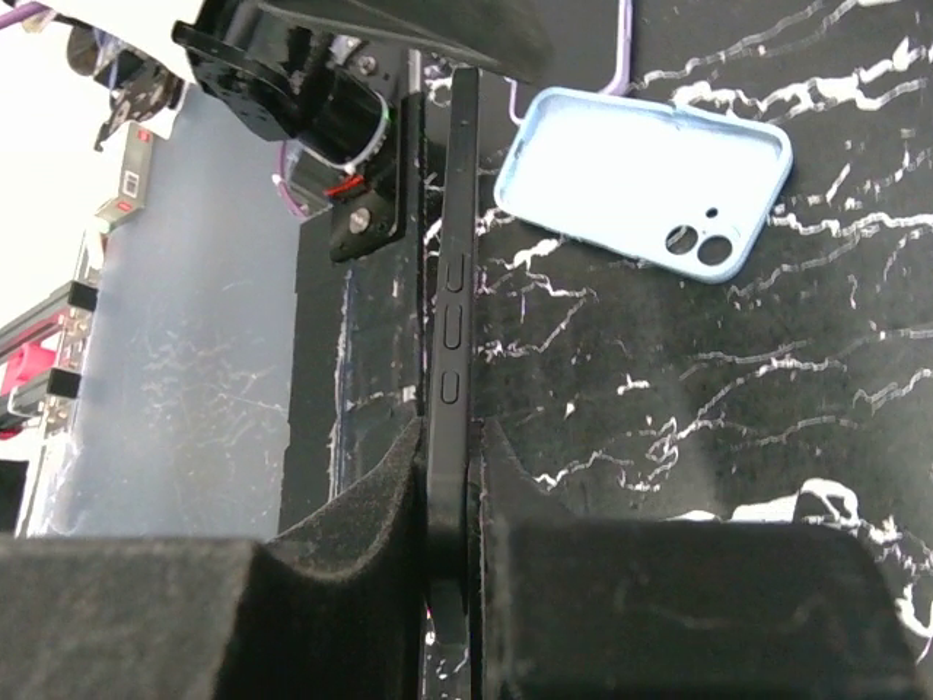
The distance separating the blue case at 650,178 and the phone at 602,50 is roughly 0.092 m.
The z-distance from the camera to the phone at 602,50 is 0.364 m.
The blue case at 650,178 is approximately 0.084 m in width.
